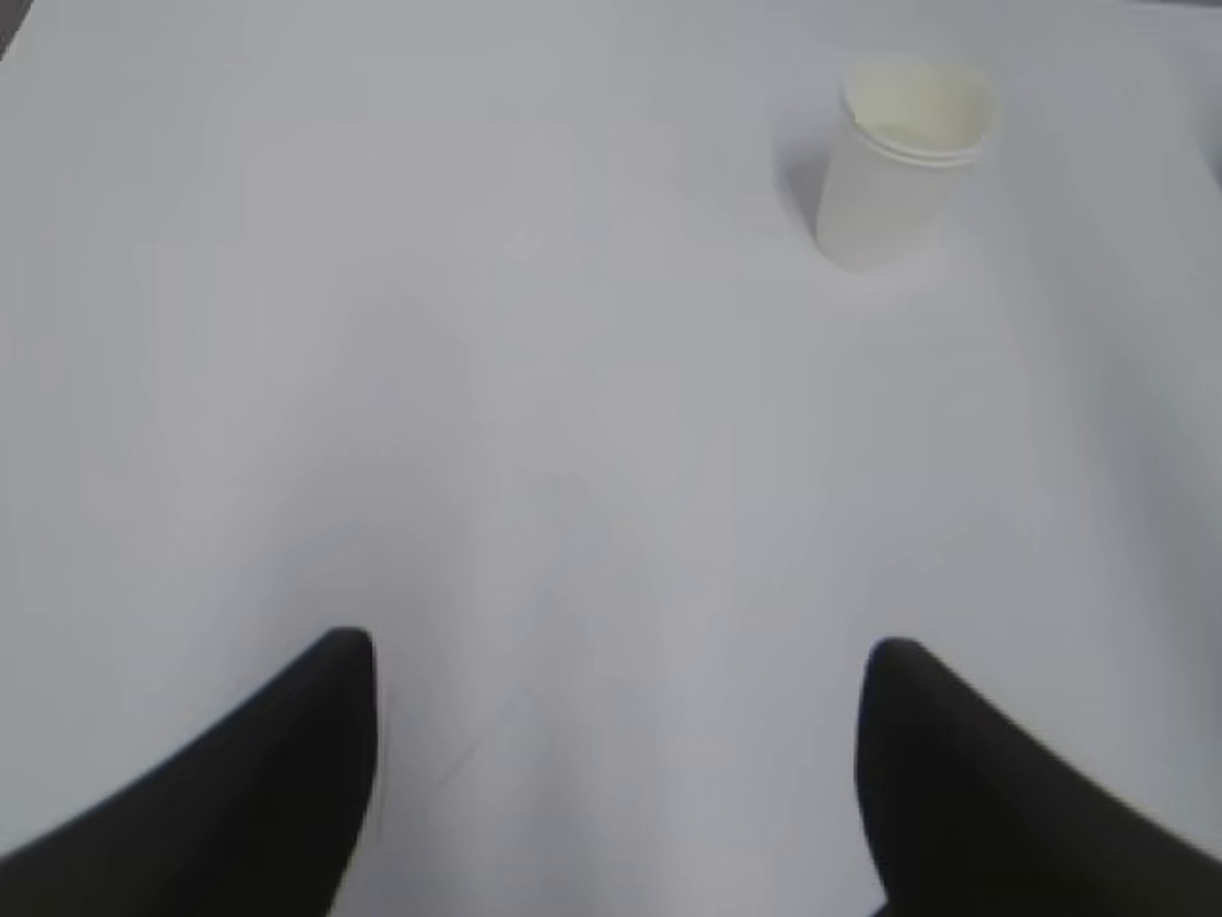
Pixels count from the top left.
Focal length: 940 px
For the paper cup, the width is 56 millimeters.
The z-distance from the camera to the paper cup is 462 millimeters.
